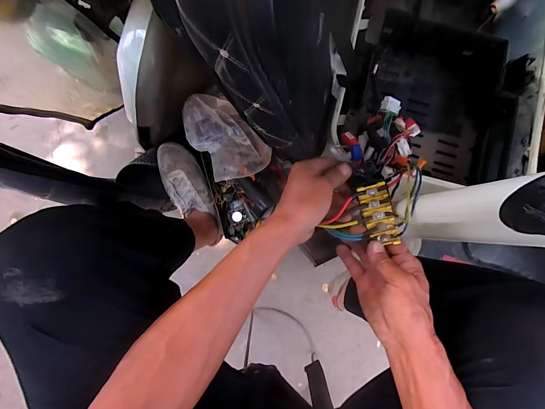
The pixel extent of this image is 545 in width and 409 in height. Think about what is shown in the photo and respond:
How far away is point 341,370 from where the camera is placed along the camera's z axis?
90.0cm

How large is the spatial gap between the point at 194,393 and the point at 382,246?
0.886ft

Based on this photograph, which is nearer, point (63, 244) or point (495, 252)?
point (63, 244)

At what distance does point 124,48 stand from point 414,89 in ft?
1.596

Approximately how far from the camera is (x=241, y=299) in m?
0.291

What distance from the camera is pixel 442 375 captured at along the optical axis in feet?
0.943

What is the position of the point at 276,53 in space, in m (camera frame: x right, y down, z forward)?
(0.003, -0.103, 0.189)

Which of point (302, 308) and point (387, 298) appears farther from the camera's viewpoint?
point (302, 308)

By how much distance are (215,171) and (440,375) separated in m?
0.469

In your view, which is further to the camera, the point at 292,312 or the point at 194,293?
the point at 292,312

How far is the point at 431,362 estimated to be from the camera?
0.293 metres

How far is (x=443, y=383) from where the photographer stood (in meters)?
0.286

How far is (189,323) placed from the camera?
26.5 centimetres

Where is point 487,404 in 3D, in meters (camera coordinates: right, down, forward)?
(0.224, 0.207, 0.287)

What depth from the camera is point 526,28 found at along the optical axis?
498 millimetres

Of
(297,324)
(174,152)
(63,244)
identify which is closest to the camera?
(63,244)

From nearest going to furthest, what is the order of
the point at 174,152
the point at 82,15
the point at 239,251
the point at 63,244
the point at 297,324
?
the point at 63,244, the point at 239,251, the point at 82,15, the point at 174,152, the point at 297,324

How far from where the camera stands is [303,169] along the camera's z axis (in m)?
0.351

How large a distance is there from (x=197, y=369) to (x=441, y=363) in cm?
24.9

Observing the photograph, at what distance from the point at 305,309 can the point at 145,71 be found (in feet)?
2.597

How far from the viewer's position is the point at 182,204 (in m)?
0.648

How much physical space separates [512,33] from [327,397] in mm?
720

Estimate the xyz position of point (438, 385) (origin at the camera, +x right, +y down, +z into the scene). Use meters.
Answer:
(0.173, 0.188, 0.287)
